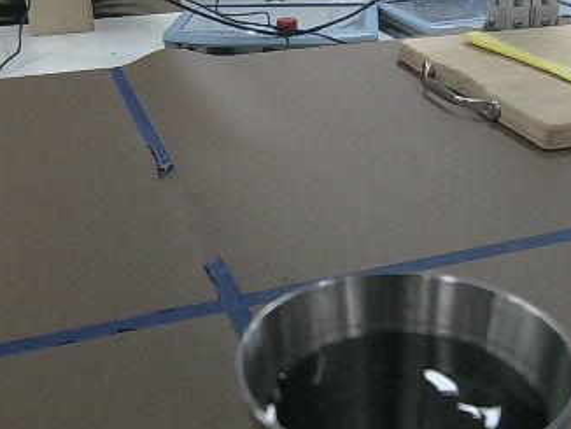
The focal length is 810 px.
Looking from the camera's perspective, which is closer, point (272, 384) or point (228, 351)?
point (272, 384)

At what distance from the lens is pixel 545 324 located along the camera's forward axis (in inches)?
7.65

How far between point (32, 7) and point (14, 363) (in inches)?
40.10

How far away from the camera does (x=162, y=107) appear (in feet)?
1.987

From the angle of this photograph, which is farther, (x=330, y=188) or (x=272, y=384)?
(x=330, y=188)

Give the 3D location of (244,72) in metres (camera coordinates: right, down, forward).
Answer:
(-0.035, -0.120, 0.686)

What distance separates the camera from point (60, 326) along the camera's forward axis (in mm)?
350

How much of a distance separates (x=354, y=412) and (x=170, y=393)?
0.390 feet

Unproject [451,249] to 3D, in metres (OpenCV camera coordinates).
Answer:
(0.082, 0.017, 0.398)

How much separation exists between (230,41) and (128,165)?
628 millimetres

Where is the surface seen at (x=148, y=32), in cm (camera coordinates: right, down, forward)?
(-21.3, -28.4, 127.3)

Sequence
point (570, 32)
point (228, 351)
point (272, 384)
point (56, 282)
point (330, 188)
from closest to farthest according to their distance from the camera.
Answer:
point (272, 384) → point (228, 351) → point (56, 282) → point (330, 188) → point (570, 32)

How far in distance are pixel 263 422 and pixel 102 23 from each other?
1.249 metres

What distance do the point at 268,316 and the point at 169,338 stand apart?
5.91 inches

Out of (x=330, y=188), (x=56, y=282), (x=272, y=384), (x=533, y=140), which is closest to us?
(x=272, y=384)

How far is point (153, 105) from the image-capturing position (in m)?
0.611

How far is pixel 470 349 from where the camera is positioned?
0.206 metres

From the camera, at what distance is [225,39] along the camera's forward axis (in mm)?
1104

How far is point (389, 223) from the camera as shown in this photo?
0.428 metres

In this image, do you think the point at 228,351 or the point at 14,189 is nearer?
the point at 228,351

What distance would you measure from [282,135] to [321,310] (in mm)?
349

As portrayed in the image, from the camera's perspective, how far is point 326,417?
20.4 cm

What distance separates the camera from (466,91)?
0.596 m
